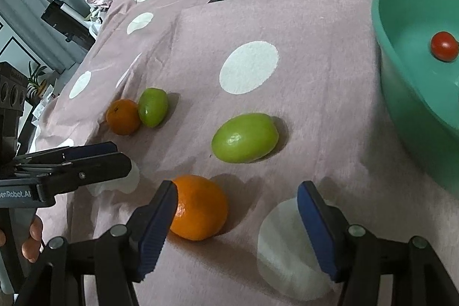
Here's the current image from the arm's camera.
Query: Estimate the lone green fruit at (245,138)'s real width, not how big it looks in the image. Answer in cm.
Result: 4cm
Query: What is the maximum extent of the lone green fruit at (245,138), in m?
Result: 0.05m
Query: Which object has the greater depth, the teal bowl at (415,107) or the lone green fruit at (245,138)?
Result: the lone green fruit
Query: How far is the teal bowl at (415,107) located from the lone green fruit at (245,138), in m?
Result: 0.11m
